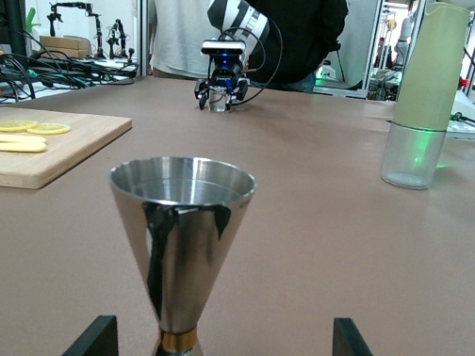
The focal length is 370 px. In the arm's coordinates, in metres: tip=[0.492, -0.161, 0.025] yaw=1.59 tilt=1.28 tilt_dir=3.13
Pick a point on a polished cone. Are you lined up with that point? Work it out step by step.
Polished cone: pixel (182, 238)
Spot straight below the gripper: (227, 324)
Gap right in the picture ≈ -0.014 m
Gap up in the picture ≈ -0.038 m (measured in the arm's xy plane; from this camera angle, the point appears above the landing spot)
Picture right, in the arm's axes = (cos(yaw), sin(yaw)) = (cos(1.59), sin(1.59)) = (-0.019, 1.000)
Picture up, in the arm's axes = (-sin(yaw), cos(yaw)) = (-1.000, -0.019)
Move = gap right × picture right + gap up × picture up = -0.014 × (-0.019, 1.000) + (-0.038) × (-1.000, -0.019) = (0.038, -0.013) m
Goal = tip + move = (0.492, -0.161) + (0.038, -0.013) = (0.530, -0.174) m
Length of the move = √(0.038² + (-0.013)²) = 0.040 m
Lined up (within 0.02 m)? 0.040 ≥ 0.02, so no
